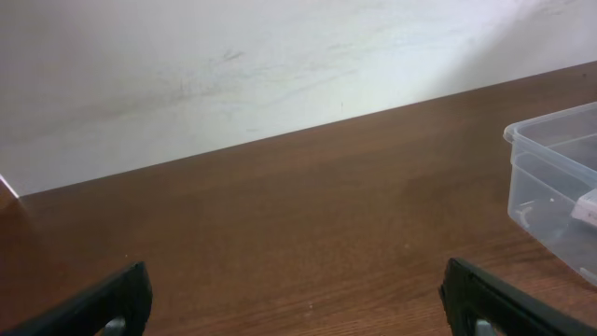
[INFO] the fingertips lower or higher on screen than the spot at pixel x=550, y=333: Higher
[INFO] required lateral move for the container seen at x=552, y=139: Right
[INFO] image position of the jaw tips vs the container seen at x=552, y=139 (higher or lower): Lower
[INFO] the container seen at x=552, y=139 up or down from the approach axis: Down
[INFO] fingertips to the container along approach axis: 20.4 cm
